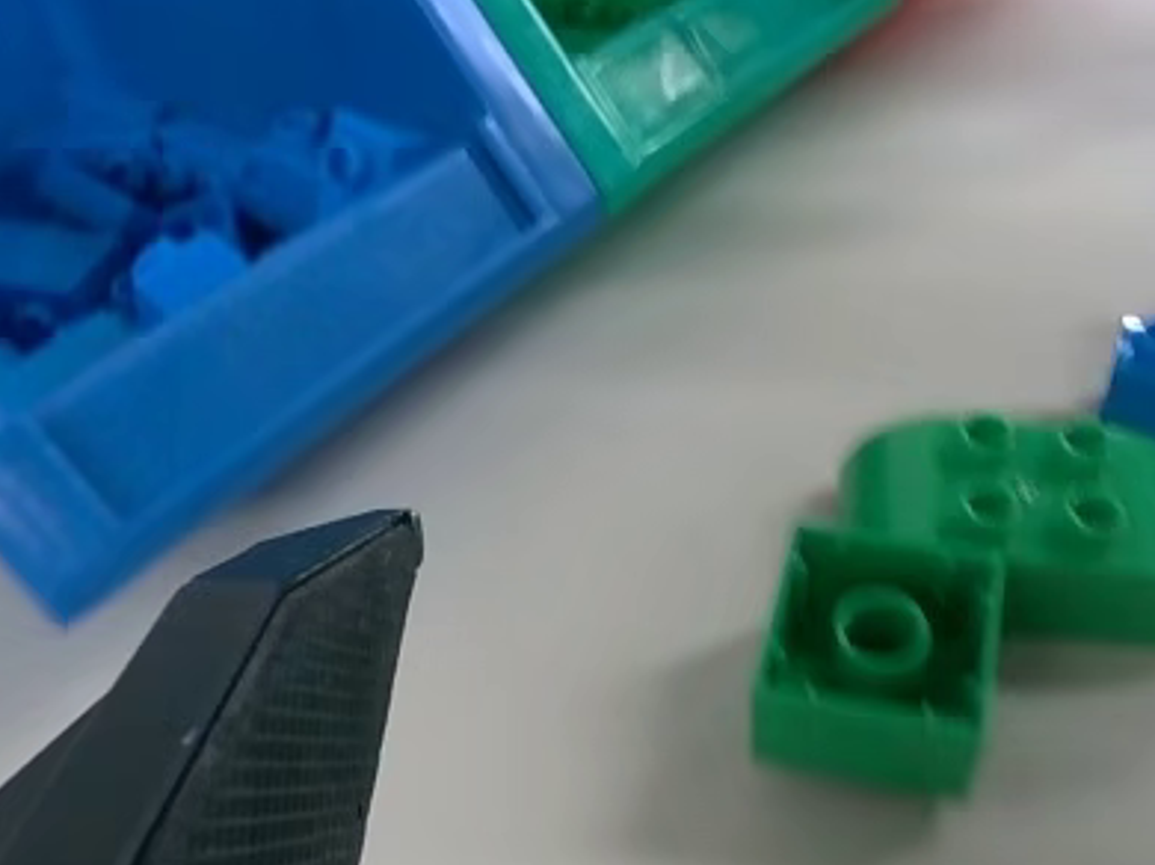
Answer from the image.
### Starting at the small blue block located at <176, 274> and applying the offset to the green block located at <872, 694> twice, on which side of the green block located at <872, 694> do you land, left or right?
right

### If fog creeps into the image from the bottom edge, which of the small blue block located at <176, 274> or the green block located at <872, 694> is swallowed first?
the green block

### Is the green block located at <872, 694> closest to the left or right edge of the photo?
right

### Which way should the wrist camera pan, left or right, to push the small blue block located at <176, 274> out of the image soonest?
right

### If y coordinates were measured upward from the bottom edge of the photo, which of the small blue block located at <176, 274> or the green block located at <872, 694> would have the smaller y?
the green block

